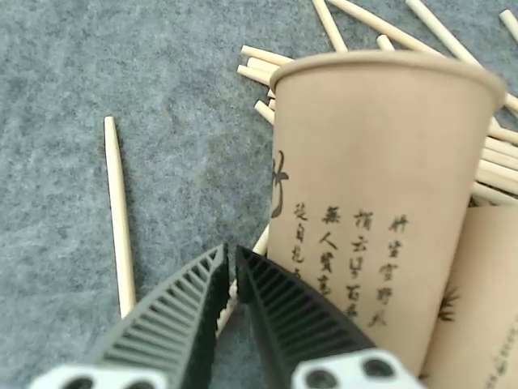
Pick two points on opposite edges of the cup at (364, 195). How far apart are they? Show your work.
Actual size ≈ 6.1 cm
Edge pixels: (273, 167), (461, 225)
Apparent size = sqrt((461 - 273)^2 + (225 - 167)^2) = 197 px
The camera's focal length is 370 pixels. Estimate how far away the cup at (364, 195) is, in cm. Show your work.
Depth = focal length * actual size / apparent size = 370 * 6.1 / 197 = 11.5 cm
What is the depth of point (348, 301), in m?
0.111
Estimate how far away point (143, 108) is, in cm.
17.0
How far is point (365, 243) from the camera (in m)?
0.110
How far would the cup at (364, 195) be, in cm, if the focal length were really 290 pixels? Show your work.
Depth = focal length * actual size / apparent size = 290 * 6.1 / 197 = 9.0 cm
